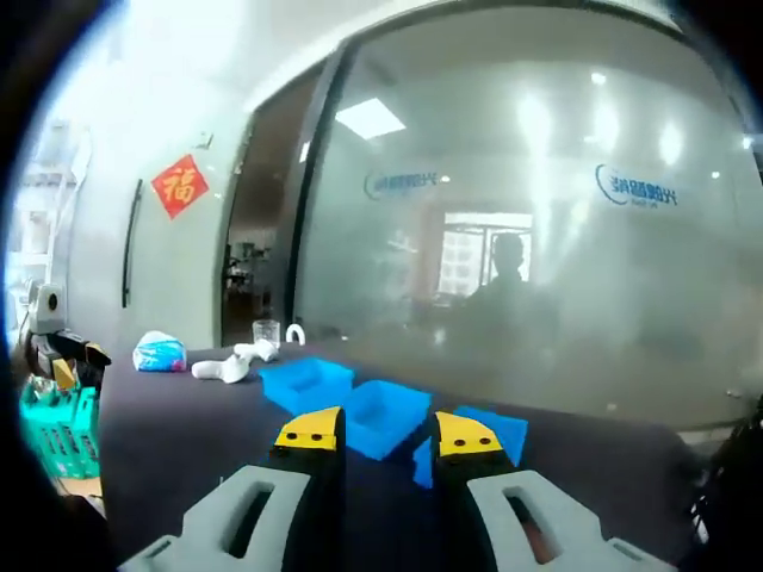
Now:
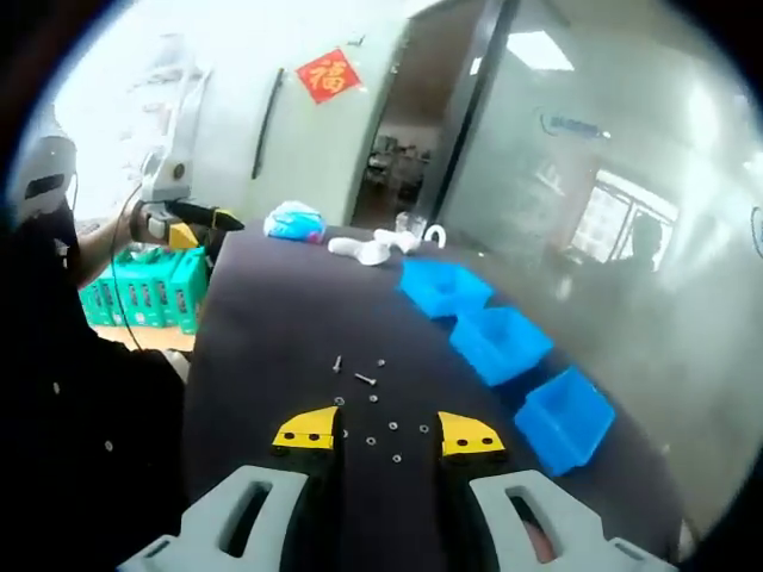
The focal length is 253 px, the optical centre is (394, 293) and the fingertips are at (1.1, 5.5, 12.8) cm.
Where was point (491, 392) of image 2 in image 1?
[383, 464]
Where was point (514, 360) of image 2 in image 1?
[396, 427]
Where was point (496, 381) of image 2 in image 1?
[383, 454]
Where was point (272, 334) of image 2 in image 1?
[160, 468]
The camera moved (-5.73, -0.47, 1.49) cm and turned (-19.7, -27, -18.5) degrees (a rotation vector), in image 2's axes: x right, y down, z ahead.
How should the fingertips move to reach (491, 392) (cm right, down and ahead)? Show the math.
Same point in image 1: (383, 464)
Lens distortion: too large to triangulate
Depth ~ 31.6 cm
Right of the camera ~ 13.6 cm
Down from the camera ~ 13.8 cm
Offset = (right, down, depth) - fingertips = (13.6, 13.8, 31.6) - (1.1, 5.5, 12.8) = (12.5, 8.3, 18.8) cm
Between the fingers? no
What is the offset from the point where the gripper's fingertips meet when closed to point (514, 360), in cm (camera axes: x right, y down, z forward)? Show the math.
Same point in image 1: (396, 427)
Lens distortion: too large to triangulate
Depth ~ 31.4 cm
Right of the camera ~ 16.6 cm
Down from the camera ~ 9.2 cm
Offset = (right, down, depth) - fingertips = (16.6, 9.2, 31.4) - (1.1, 5.5, 12.8) = (15.5, 3.7, 18.6) cm
Between the fingers? no
